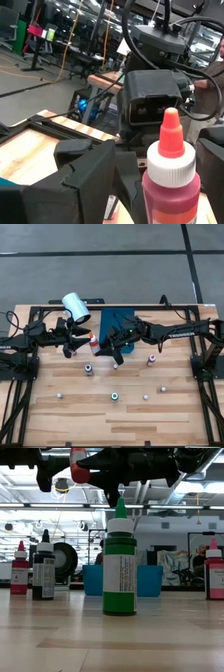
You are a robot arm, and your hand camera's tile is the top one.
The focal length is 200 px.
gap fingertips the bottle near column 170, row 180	0.018m
